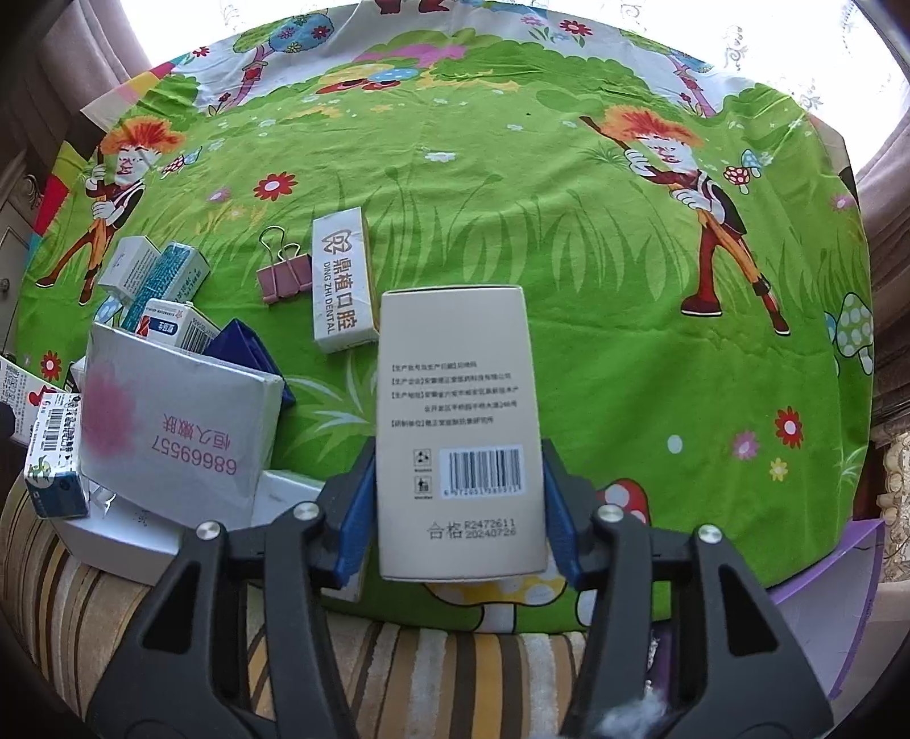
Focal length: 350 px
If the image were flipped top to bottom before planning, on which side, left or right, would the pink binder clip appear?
left
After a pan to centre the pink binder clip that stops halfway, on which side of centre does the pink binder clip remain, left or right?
left
